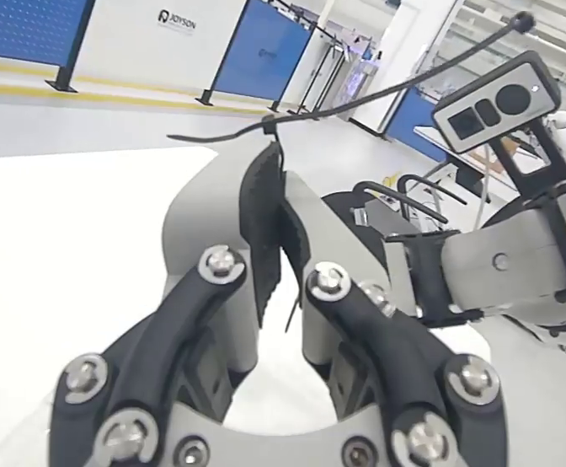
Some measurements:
[INFO] range to point (115, 127) (millimeters): 2247
[INFO] real distance point (72, 197) to point (352, 286) (millimeters): 426
[INFO] farther item, point (140, 419) vs point (34, 115): point (34, 115)
[INFO] viewer distance to point (12, 401) (millimeters): 245
